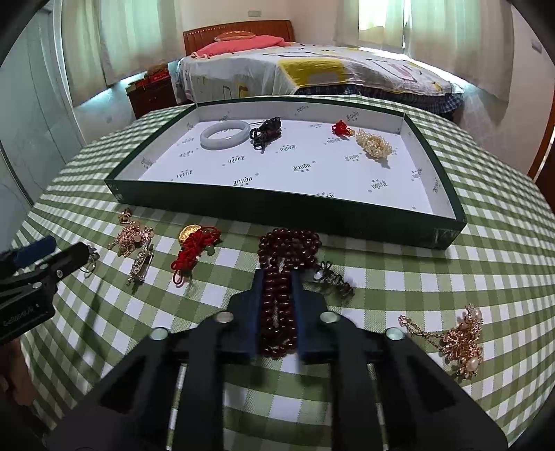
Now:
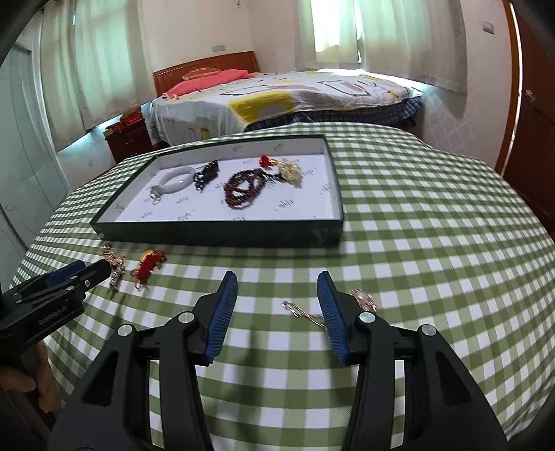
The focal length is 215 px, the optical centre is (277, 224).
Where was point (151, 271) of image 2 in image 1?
[198, 258]
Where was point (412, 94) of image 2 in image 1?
[454, 90]
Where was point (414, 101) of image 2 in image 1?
[456, 97]
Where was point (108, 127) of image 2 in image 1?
[130, 83]
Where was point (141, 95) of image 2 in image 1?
[169, 53]
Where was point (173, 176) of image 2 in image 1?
[219, 129]
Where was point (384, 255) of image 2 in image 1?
[479, 265]
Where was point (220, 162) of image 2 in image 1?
[282, 121]
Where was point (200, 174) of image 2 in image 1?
[258, 131]
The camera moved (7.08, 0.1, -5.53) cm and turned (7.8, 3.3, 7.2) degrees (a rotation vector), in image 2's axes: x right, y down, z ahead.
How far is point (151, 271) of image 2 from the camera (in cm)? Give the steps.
Match in image 1: (198, 258)
Lens distortion: too large to triangulate
Estimated depth ≈ 19.2 cm
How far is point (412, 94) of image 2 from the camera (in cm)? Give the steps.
Match in image 1: (454, 90)
Lens distortion: too large to triangulate
Estimated depth ≈ 104.8 cm
